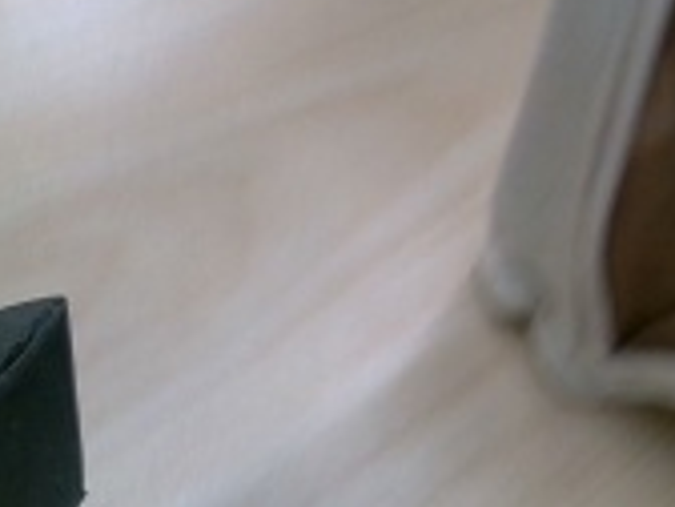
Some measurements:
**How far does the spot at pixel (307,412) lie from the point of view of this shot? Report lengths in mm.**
The depth is 154 mm.

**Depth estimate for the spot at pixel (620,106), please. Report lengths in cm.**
Close to 12.0 cm.

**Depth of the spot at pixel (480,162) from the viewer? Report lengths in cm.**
Looks like 19.2 cm.

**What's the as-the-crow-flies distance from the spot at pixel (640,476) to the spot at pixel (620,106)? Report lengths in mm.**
Approximately 71 mm.

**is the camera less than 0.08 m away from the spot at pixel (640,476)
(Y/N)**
N

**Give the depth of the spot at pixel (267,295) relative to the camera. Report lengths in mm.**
Close to 166 mm.

